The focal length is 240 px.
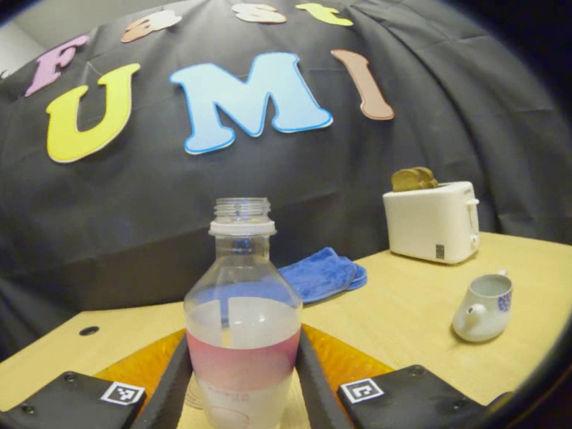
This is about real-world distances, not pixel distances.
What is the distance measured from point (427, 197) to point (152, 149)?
62.4cm

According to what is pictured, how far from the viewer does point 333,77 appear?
57.8 cm

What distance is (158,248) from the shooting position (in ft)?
1.591

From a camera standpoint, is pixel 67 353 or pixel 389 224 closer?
pixel 67 353

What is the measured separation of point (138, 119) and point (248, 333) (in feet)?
2.032

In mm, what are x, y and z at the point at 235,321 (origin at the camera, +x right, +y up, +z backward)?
(-19, -51, -88)

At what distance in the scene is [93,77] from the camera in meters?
0.423

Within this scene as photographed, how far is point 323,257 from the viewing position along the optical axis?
555 mm

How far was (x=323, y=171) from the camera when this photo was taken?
0.563 meters

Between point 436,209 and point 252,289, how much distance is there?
44.0 cm

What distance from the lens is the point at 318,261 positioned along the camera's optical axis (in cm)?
54.0

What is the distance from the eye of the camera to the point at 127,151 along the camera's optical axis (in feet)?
1.517

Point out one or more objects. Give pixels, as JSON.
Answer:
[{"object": "round coaster", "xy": [192, 396]}, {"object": "white teapot", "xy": [482, 309]}, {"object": "clear uncapped water bottle", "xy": [242, 325]}]

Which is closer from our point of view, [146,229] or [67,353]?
[67,353]

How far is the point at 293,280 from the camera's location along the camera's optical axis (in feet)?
1.546

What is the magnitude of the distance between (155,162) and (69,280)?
0.472m

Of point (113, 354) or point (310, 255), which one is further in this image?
point (310, 255)

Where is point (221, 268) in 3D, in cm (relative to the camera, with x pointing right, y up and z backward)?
(-2.9, -2.8, -10.2)
